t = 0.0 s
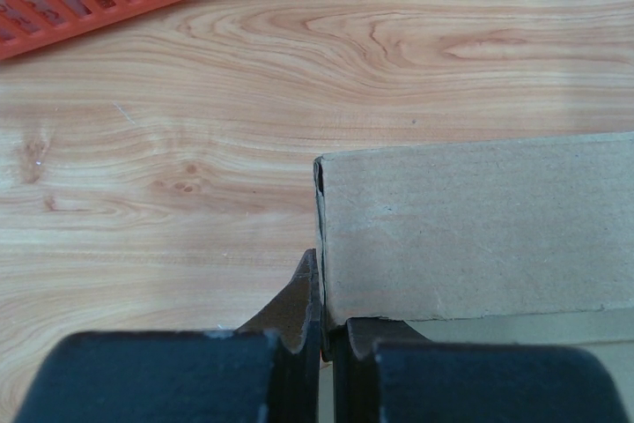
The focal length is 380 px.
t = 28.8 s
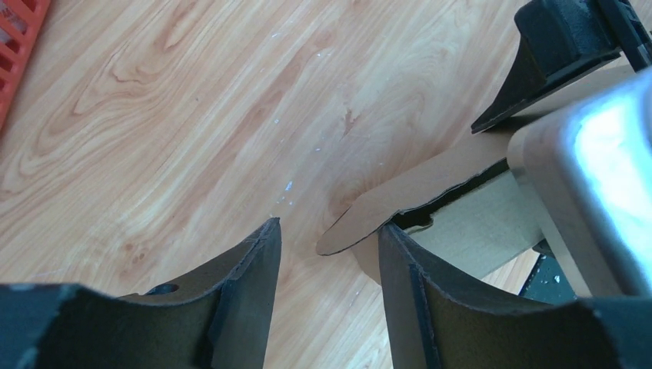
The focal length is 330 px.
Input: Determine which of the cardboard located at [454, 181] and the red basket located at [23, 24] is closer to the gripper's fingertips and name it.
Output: the cardboard
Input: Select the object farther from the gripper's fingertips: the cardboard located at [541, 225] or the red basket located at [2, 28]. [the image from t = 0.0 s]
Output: the red basket
